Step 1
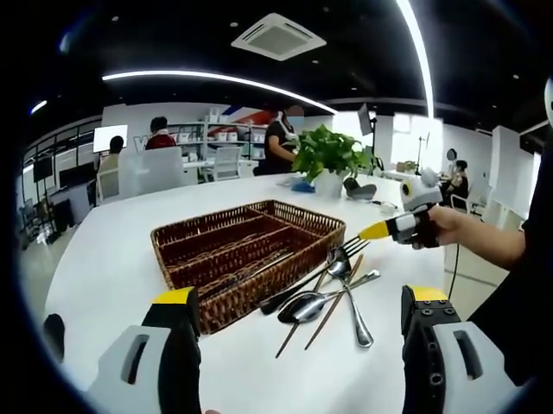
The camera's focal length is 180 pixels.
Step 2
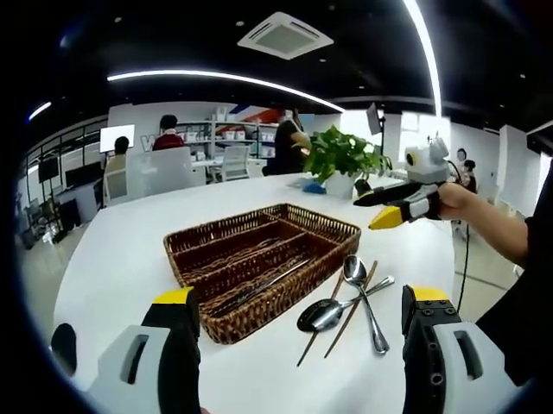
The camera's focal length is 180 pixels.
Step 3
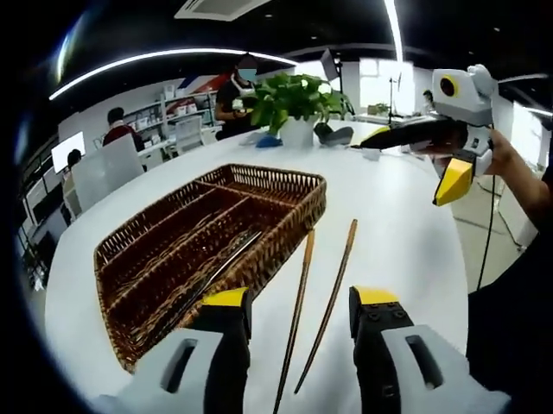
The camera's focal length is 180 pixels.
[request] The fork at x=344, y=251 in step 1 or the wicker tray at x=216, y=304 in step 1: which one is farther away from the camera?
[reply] Farther: the fork
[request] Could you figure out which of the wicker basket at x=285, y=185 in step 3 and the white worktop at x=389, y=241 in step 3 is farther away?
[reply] The wicker basket, it's more distant.
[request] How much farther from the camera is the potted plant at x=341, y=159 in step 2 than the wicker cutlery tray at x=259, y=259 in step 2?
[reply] That's about 406 mm.
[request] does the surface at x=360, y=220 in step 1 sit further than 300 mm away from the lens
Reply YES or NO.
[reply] YES
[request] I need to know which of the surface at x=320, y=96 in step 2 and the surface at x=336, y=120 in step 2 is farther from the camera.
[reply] The surface at x=336, y=120 in step 2 is deeper.
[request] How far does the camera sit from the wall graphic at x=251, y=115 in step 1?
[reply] It's about 4055 mm away.
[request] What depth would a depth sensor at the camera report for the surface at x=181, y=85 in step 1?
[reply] About 2608 mm.
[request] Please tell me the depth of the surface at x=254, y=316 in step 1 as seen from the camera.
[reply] Its depth is about 204 mm.
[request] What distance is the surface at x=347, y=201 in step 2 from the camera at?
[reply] The camera is 782 mm from the surface at x=347, y=201 in step 2.
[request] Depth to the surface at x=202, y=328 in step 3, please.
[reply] Close to 63 mm.
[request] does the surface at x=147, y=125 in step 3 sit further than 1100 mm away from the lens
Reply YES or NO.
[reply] YES
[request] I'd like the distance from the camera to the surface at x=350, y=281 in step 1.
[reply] 279 mm or so.
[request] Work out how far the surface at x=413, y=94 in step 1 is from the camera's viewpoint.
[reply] Estimated at 2731 mm.
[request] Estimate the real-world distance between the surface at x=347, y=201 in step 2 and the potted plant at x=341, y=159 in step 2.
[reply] It comes to 190 mm.
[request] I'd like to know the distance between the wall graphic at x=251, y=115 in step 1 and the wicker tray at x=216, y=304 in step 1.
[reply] Straight line: 4748 mm.
